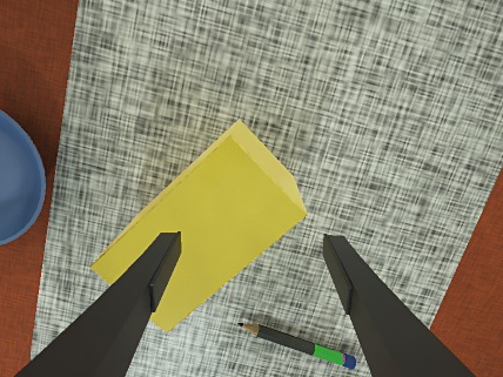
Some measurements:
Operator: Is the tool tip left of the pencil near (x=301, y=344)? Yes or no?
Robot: yes
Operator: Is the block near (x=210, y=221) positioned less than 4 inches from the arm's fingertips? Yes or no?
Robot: yes
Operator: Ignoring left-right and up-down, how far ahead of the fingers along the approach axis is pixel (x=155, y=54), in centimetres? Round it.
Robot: Along the tool axis, pixel (x=155, y=54) sits beyond the tool tip by 12 centimetres.
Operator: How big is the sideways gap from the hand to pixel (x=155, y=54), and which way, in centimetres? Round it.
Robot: The horizontal offset in the image from the tool tip to pixel (x=155, y=54) is 7 centimetres left.
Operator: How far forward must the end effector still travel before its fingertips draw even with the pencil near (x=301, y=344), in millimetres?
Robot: Depth-wise, along the approach, the pencil near (x=301, y=344) lies in front of the fingers by 109 millimetres.
